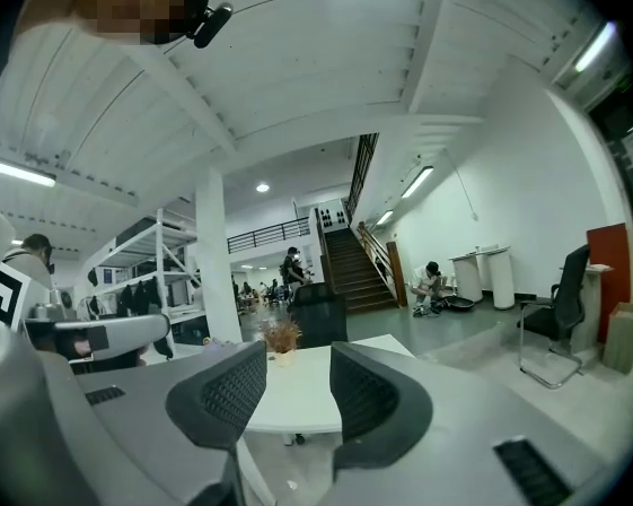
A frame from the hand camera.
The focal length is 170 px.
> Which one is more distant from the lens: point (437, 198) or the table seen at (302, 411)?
Point (437, 198).
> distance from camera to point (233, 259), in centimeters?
~675.7 cm.
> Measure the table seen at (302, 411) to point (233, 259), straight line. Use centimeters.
~724.1 cm.
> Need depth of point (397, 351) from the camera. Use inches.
~28.5 in.
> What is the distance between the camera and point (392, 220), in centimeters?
~559.1 cm.
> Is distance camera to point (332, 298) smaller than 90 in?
Yes.
